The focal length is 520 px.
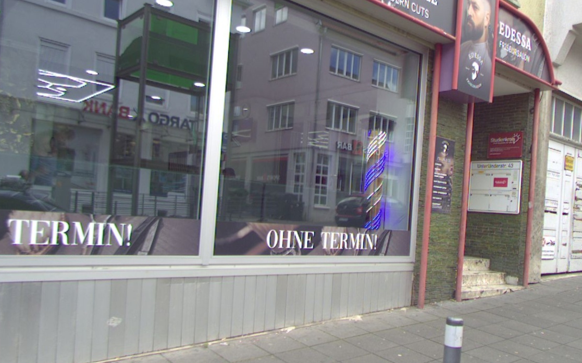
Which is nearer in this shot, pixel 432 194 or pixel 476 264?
pixel 432 194

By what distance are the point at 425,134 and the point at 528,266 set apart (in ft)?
9.98

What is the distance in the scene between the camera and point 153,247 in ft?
14.0

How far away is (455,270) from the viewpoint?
6.84m

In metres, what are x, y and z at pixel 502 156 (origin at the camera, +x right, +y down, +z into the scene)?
(3.43, -0.39, 8.23)

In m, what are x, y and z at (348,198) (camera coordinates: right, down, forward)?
(0.69, 0.20, 6.12)

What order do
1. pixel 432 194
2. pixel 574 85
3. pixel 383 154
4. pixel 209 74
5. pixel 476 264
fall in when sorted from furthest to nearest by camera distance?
pixel 574 85 → pixel 476 264 → pixel 383 154 → pixel 432 194 → pixel 209 74

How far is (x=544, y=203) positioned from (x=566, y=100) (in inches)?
78.6

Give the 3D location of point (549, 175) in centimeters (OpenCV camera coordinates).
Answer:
(443, -10, 863)

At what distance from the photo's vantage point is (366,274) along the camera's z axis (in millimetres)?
5765

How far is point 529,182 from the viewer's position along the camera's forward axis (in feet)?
26.1

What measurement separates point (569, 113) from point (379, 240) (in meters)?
6.56

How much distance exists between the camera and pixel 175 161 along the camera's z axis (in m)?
12.8

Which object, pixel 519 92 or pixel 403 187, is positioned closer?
pixel 403 187

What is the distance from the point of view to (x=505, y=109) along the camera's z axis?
327 inches

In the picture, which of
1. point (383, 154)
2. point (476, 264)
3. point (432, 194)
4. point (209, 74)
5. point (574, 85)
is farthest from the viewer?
point (574, 85)

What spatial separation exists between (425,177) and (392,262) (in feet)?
3.69

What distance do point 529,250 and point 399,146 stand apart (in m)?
2.94

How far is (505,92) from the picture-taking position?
8.32 m

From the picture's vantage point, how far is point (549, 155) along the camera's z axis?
338 inches

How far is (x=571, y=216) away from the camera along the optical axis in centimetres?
917

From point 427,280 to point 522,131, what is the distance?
127 inches

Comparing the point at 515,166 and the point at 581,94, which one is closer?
the point at 515,166
